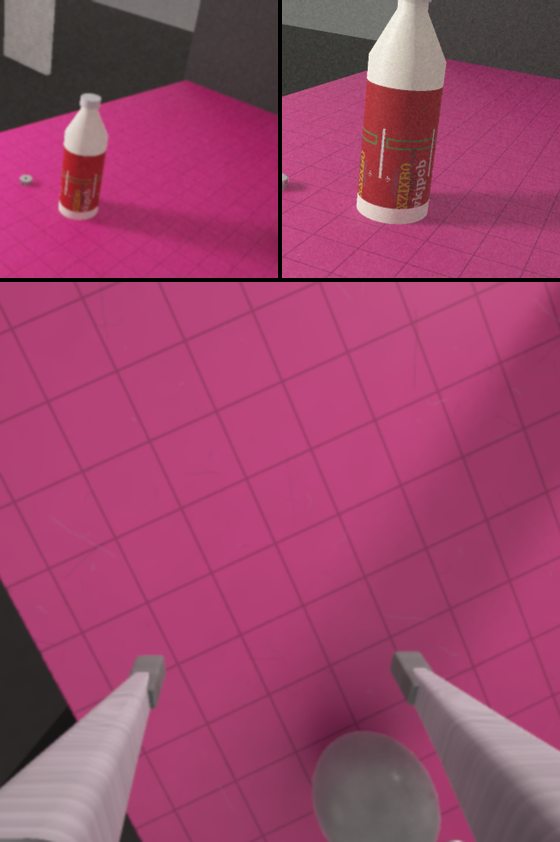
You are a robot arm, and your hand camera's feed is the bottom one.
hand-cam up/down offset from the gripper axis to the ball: 102 millimeters down
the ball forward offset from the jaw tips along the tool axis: 25 millimeters
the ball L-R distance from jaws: 53 millimeters right
